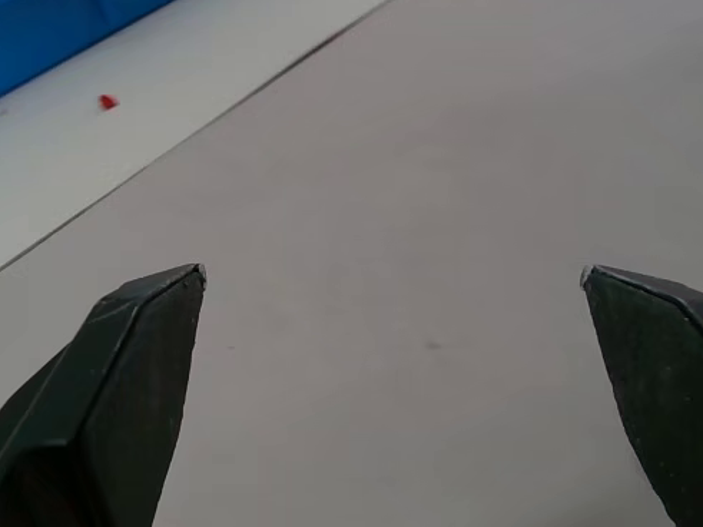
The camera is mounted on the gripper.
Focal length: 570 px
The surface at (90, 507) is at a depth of sixty-three millimetres.
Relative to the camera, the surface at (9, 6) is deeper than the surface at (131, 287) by two hundred fifty-two millimetres.
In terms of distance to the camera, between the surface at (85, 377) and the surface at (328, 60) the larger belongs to the surface at (328, 60).
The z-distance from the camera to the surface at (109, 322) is seventy-three millimetres.
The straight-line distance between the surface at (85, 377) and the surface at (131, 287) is twenty-six millimetres.
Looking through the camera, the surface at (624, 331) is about ninety millimetres away.
